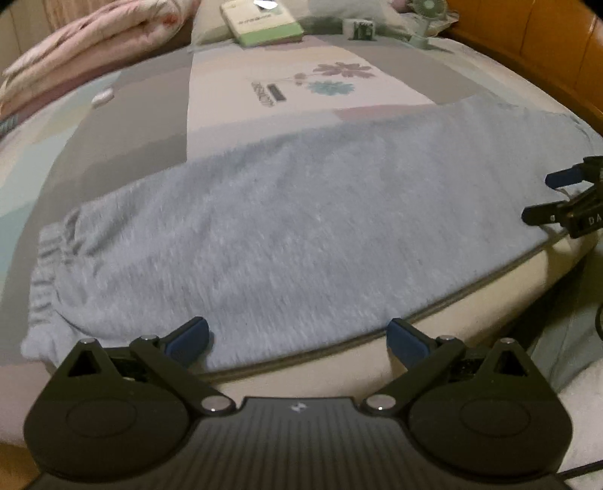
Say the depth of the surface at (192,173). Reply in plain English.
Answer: Somewhere near 8.8 inches.
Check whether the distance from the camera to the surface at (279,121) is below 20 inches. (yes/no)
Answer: yes
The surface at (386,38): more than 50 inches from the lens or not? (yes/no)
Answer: no
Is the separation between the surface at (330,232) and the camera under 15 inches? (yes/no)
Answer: yes
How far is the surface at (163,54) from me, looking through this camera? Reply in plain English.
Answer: Looks like 25.4 inches.
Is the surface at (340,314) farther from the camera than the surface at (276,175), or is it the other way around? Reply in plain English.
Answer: the surface at (276,175)
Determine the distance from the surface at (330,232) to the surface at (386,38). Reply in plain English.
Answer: It comes to 32.8 inches.
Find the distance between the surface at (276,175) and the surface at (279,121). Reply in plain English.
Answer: It's about 4.3 inches.
